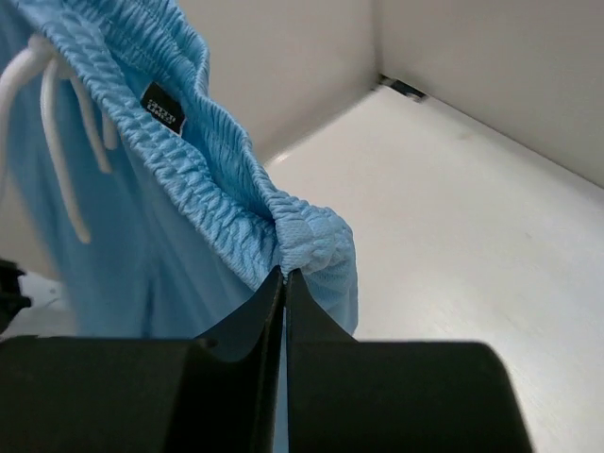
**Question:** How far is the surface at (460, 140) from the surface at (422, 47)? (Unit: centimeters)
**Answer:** ~22 cm

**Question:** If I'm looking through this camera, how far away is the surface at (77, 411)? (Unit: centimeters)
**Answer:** ~3 cm

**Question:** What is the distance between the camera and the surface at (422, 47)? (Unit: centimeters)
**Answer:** ~81 cm

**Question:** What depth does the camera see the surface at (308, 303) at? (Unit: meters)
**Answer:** ~0.10 m

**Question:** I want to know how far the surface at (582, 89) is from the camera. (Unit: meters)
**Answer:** ~0.58 m

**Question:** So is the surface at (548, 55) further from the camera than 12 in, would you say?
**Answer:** Yes

